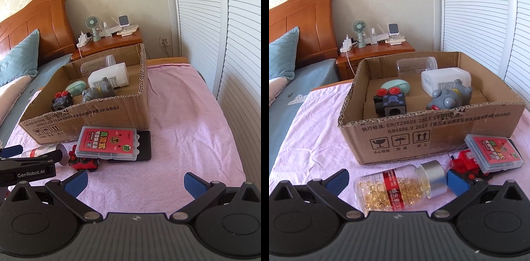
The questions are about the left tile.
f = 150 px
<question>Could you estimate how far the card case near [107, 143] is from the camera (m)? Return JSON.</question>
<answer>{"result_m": 0.214}</answer>
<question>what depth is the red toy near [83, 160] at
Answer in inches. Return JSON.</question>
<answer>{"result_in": 8.4}</answer>
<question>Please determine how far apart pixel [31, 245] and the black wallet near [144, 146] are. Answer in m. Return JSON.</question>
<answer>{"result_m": 0.206}</answer>
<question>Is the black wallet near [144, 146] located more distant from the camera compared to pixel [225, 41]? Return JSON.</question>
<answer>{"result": false}</answer>
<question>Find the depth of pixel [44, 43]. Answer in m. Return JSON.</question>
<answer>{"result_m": 0.912}</answer>
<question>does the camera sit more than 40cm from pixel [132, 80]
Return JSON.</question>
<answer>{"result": false}</answer>
